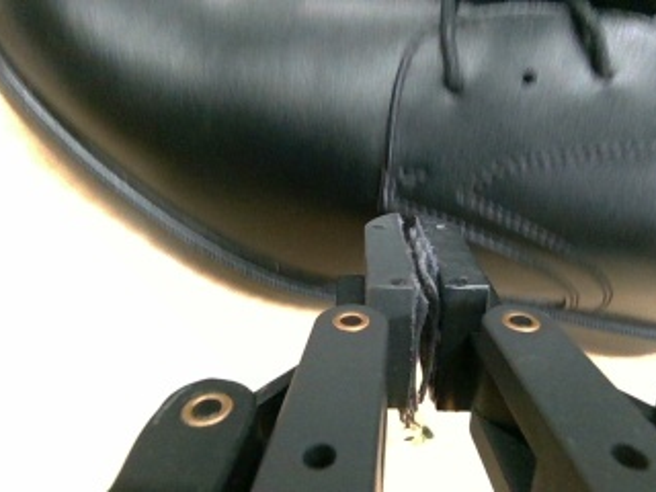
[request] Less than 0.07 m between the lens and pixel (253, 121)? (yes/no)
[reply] No.
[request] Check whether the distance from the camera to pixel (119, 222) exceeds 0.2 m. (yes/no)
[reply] No.
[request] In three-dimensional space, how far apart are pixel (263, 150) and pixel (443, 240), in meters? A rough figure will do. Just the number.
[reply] 0.07
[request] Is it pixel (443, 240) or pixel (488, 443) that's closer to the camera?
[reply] pixel (488, 443)
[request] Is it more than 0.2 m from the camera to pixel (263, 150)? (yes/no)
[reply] No.
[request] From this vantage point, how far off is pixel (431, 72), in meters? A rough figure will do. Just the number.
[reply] 0.13
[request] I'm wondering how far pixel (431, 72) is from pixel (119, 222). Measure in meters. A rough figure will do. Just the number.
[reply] 0.12
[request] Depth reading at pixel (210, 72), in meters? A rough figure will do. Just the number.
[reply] 0.13
